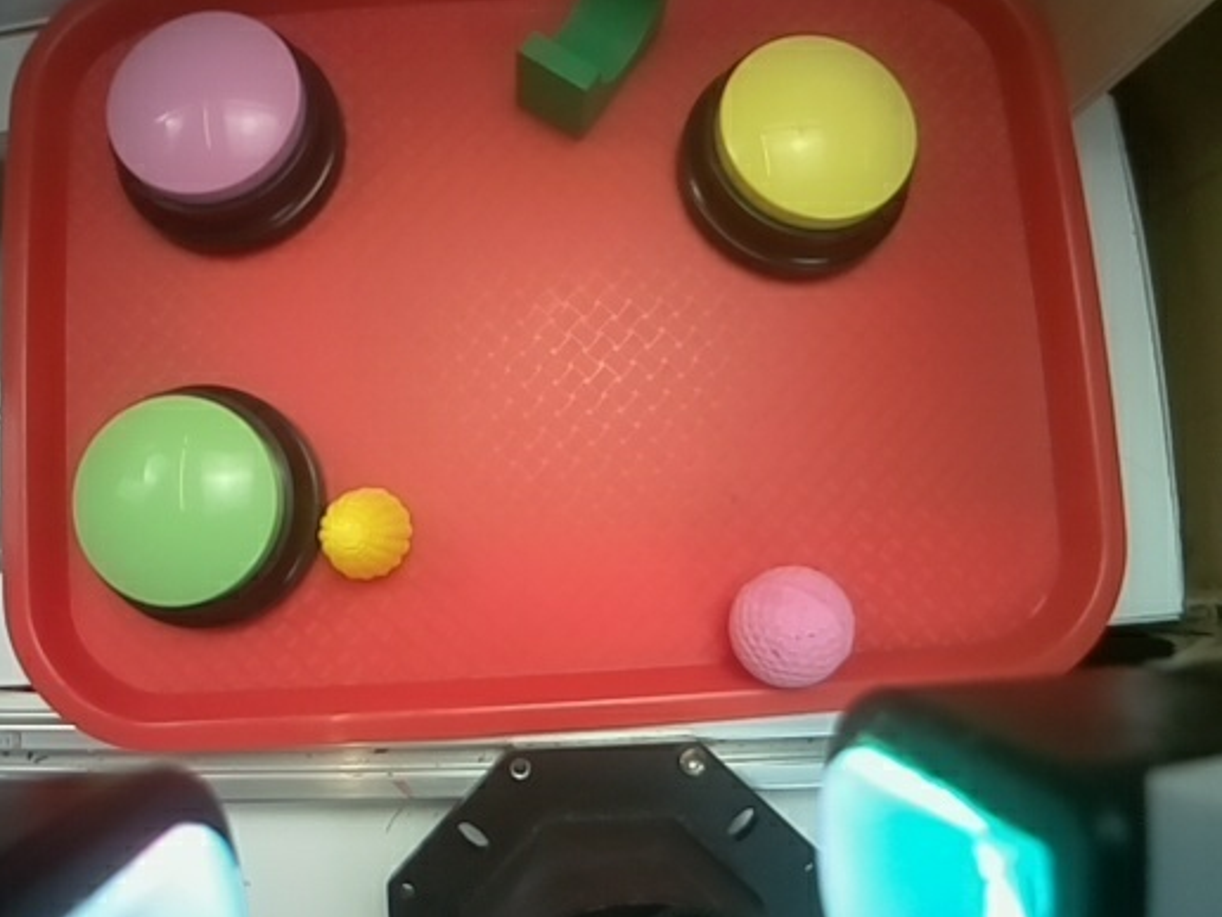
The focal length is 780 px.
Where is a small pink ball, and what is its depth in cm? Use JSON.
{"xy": [792, 624], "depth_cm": 26.2}
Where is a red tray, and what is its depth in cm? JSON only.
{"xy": [531, 358], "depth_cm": 29.4}
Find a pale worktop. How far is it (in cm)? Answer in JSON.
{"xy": [332, 908], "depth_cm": 28.8}
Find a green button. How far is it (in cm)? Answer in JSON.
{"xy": [183, 498], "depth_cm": 25.4}
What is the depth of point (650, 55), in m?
0.302
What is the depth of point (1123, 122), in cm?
31.5
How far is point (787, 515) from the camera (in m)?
0.294
